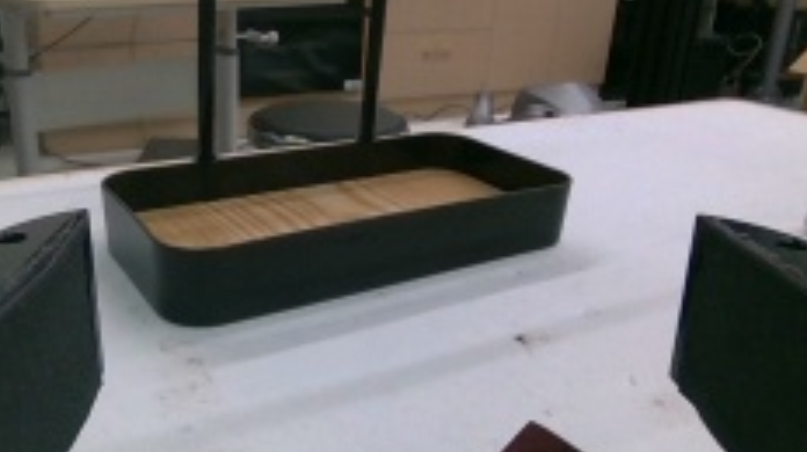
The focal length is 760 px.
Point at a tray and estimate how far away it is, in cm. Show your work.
Location: (467, 210)
Edges: (114, 255), (565, 194)
Size in the image = sqrt((565 - 114)^2 + (255 - 194)^2) = 455 px
Actual size ≈ 20.0 cm
Depth = focal length * actual size / size in the image = 760 * 20.0 / 455 = 33.4 cm
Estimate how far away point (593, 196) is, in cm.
42.7
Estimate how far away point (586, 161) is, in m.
0.49
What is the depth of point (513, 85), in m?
3.30
